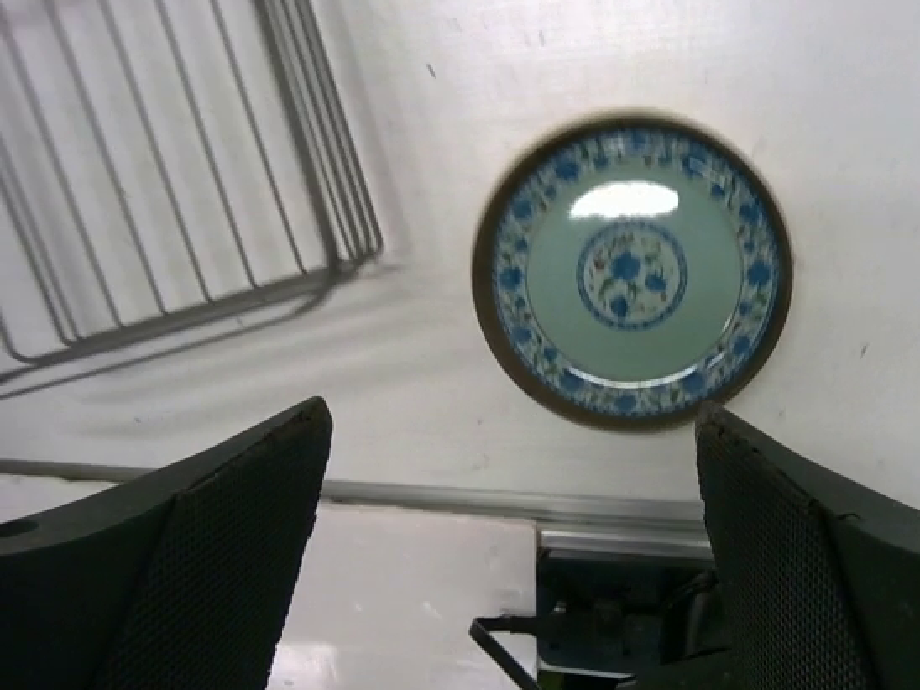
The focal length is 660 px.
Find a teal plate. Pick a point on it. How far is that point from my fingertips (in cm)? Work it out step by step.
Where the fingertips would meet: pixel (509, 415), depth ≈ 14.9 cm
Teal plate: pixel (632, 256), depth ≈ 32.4 cm
Ahead = object depth − fingertip depth = 32.4 − 14.9 = 17.5 cm
Right of the fingertips ≈ 5.3 cm
Down from the fingertips ≈ -5.9 cm
Distance = √(ahead² + right² + down²) = √(17.5² + 5.3² + (-5.9)²) = 19.2 cm
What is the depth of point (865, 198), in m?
0.305
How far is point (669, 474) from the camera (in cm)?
34.9
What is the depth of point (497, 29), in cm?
32.1
